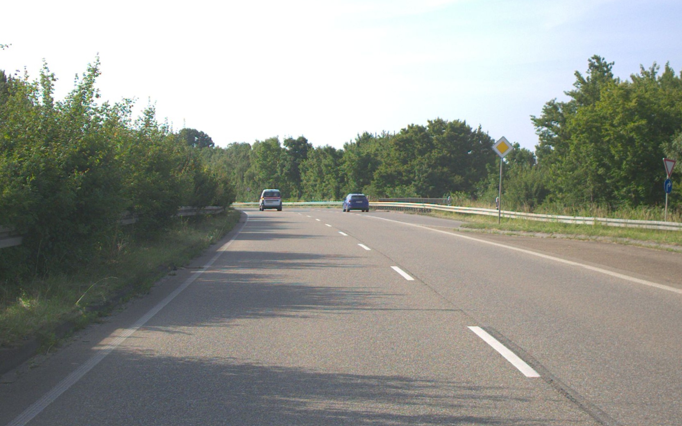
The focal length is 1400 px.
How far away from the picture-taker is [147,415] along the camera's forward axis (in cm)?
931

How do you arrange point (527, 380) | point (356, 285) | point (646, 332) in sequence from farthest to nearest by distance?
point (356, 285), point (646, 332), point (527, 380)

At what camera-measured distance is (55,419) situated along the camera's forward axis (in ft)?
30.0

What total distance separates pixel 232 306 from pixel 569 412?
8.67 meters

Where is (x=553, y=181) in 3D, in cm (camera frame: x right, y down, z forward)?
(1199, -178, 7929)

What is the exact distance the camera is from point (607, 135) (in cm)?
6418

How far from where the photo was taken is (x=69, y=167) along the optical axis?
1805 centimetres

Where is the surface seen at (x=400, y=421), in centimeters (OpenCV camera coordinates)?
(38, 134, 913)

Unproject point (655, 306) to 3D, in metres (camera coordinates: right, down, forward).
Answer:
(3.93, 1.16, 17.59)

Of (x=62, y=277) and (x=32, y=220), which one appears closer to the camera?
(x=32, y=220)

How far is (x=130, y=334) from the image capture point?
14346 millimetres

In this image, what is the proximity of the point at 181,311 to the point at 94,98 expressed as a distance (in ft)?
12.3

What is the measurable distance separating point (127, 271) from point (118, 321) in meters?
5.03

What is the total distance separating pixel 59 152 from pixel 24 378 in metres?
7.44

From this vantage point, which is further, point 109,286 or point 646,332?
point 109,286

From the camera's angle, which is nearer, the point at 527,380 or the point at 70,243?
the point at 527,380

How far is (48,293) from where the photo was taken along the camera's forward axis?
52.7 feet

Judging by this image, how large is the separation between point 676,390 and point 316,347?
3.77 meters

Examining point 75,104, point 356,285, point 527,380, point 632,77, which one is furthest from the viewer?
point 632,77

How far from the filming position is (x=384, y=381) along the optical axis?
1091cm

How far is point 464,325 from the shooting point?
15.3 meters

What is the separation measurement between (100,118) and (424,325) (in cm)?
643

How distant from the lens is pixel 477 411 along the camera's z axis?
9.54m
